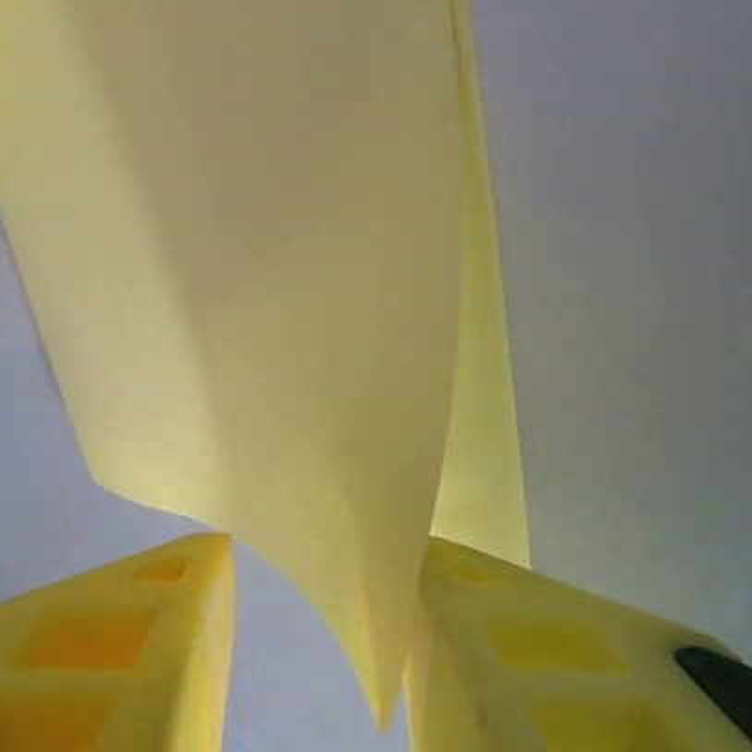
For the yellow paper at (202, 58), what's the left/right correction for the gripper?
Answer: 0.6 inches left
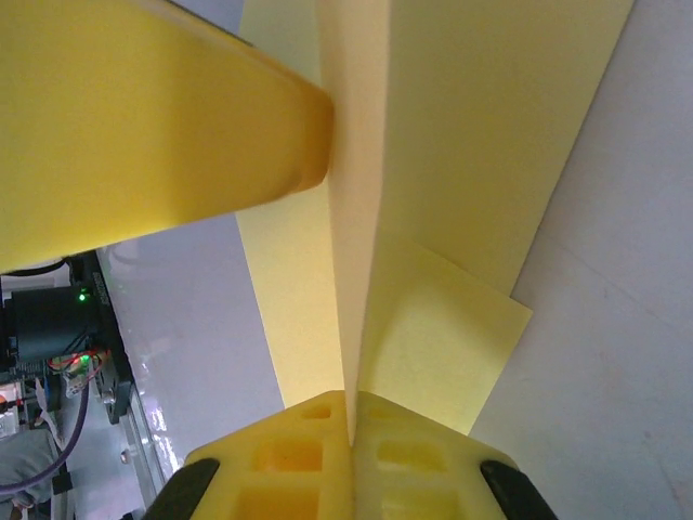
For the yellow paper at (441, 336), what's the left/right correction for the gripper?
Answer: 0.7 inches right
